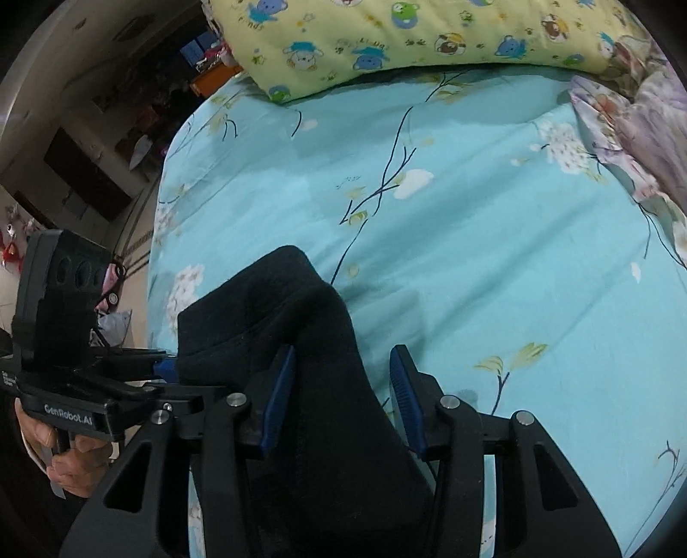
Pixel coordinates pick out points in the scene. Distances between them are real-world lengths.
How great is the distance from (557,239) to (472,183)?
0.064 m

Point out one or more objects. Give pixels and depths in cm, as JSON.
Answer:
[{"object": "pants", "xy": [300, 386], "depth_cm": 11.0}]

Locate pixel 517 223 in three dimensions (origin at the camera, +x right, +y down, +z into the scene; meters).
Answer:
(0.104, -0.035, 0.128)

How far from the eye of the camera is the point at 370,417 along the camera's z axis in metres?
0.103

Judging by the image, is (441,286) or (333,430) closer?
(333,430)

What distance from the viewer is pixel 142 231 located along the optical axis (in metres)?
2.030

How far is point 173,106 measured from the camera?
2.502 m

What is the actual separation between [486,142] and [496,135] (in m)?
0.013

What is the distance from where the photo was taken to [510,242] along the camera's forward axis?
12.7 centimetres

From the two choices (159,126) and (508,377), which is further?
(159,126)

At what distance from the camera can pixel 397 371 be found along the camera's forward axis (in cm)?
10.1

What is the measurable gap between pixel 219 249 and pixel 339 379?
6.51 inches

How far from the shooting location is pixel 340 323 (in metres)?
0.122

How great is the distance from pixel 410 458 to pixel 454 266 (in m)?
0.100

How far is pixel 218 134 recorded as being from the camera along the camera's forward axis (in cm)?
22.6

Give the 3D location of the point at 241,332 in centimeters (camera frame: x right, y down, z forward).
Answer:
(-5.0, 2.5, 12.5)

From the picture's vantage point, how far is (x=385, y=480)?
0.287 feet

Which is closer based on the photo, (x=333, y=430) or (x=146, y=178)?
(x=333, y=430)
